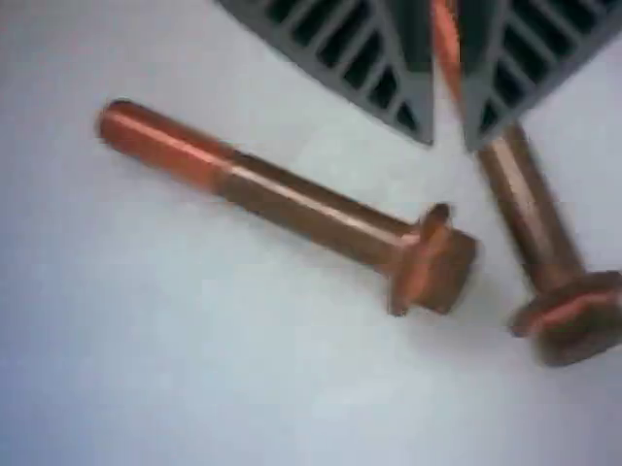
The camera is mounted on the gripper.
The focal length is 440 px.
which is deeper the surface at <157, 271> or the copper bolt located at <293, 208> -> the surface at <157, 271>
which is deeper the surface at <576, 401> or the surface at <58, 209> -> the surface at <576, 401>
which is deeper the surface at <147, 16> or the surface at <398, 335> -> the surface at <398, 335>
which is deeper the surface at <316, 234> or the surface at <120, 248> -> the surface at <120, 248>
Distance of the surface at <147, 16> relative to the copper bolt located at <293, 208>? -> 7.9 cm
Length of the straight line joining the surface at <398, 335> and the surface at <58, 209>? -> 14.7 cm
